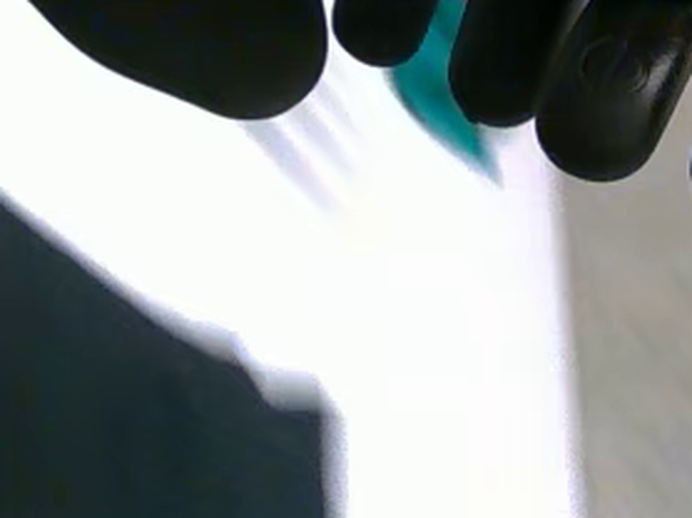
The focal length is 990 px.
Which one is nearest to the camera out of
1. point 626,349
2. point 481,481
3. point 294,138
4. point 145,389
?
point 145,389

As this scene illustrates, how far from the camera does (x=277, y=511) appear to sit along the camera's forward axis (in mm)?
333

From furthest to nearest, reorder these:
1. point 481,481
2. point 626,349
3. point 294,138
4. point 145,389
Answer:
point 626,349
point 481,481
point 294,138
point 145,389

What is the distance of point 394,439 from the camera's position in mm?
422

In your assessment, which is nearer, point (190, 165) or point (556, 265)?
point (190, 165)

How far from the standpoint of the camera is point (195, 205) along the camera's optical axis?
0.336 meters

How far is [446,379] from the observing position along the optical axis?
0.492 m

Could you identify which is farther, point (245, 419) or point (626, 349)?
point (626, 349)

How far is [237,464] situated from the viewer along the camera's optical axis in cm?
32.0

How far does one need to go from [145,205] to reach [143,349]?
0.047m

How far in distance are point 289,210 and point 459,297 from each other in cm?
17.1

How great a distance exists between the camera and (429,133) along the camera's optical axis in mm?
550

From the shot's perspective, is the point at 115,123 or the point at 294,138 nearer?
the point at 115,123

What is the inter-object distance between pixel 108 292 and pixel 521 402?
361 mm

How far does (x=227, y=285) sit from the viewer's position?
1.118ft

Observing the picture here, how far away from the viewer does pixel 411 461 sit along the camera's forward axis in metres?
0.433

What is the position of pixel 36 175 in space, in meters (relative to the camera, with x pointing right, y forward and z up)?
(-0.082, 0.272, 0.023)

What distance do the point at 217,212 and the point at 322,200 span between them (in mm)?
80

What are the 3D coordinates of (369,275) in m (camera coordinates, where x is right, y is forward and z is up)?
(0.011, 0.443, -0.007)

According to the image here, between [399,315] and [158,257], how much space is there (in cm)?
17.2

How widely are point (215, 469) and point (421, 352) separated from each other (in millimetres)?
183

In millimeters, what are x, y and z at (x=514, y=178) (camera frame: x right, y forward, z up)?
(122, 702, 59)

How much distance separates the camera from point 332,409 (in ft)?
1.254
